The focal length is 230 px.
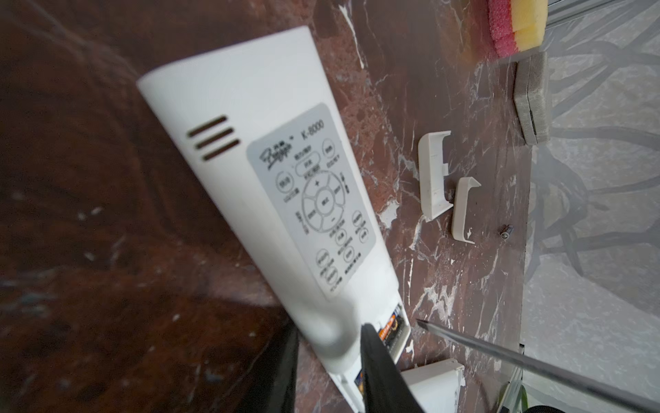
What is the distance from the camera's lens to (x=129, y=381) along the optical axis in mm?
63

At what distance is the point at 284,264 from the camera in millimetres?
75

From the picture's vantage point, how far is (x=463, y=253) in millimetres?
242

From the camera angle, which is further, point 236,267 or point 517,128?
point 517,128

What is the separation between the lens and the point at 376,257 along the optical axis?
10.7 cm

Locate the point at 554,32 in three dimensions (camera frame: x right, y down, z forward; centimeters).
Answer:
(51.5, -36.9, 52.6)

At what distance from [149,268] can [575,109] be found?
768 mm

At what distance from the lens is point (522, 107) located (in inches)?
14.35

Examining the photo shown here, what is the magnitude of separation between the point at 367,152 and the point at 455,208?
126 millimetres

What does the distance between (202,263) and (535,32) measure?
0.376m

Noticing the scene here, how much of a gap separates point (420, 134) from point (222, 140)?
14.3 cm

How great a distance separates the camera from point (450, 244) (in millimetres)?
214

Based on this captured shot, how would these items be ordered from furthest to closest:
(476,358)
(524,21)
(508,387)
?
(508,387) > (476,358) > (524,21)

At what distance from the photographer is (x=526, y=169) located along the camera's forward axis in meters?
0.474

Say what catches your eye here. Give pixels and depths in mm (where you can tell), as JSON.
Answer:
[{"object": "screwdriver", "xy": [501, 351]}, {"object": "remote control", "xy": [272, 171], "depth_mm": 69}, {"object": "batteries", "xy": [391, 331], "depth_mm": 123}]

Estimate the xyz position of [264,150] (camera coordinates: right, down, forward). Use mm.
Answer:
(-19, -15, 67)

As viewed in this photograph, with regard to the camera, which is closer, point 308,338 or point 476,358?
point 308,338

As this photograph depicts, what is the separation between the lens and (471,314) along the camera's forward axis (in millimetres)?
269
